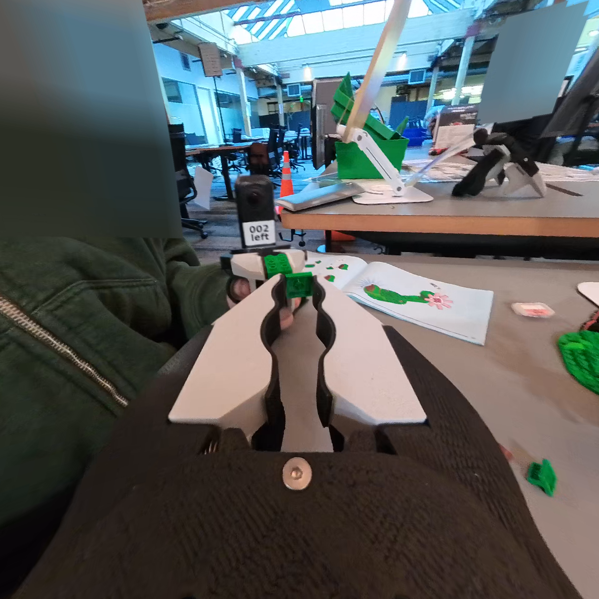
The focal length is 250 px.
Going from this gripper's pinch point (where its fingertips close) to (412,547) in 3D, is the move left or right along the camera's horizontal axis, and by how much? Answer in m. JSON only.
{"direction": "right", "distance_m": 0.019}

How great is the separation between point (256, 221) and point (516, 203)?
1.668 ft

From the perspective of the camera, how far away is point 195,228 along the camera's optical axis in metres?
2.767

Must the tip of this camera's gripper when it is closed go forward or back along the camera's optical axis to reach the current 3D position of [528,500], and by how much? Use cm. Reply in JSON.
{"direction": "forward", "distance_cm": 2.0}

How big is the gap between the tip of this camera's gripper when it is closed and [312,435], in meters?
0.148

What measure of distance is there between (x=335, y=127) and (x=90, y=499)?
1.973 m

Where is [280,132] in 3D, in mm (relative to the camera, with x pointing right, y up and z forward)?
(-325, 2929, 4406)

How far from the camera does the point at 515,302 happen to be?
1.154 feet

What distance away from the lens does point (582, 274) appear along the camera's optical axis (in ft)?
1.319

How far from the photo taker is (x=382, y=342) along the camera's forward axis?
8.7 centimetres

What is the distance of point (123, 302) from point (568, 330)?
0.495m

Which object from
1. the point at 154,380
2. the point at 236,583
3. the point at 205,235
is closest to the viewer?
the point at 236,583

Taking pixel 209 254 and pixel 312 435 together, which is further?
pixel 209 254

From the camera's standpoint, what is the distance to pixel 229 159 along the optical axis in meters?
4.380

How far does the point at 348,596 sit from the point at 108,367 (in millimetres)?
231

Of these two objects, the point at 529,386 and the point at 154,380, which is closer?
the point at 154,380

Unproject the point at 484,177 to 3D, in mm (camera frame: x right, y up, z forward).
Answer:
(381, 251, 519)

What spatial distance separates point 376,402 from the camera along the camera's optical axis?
0.068m

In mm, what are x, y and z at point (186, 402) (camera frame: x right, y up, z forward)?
(-31, -28, 68)

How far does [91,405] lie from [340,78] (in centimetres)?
202.3

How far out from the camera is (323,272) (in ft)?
1.445

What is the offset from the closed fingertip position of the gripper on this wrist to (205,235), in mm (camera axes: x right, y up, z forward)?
(-1027, 681, 2584)

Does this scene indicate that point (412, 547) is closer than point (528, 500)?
Yes

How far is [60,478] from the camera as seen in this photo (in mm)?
177

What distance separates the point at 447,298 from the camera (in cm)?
37.0

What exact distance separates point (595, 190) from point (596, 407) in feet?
1.916

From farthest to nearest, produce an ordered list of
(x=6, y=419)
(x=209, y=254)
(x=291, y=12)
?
(x=291, y=12), (x=209, y=254), (x=6, y=419)
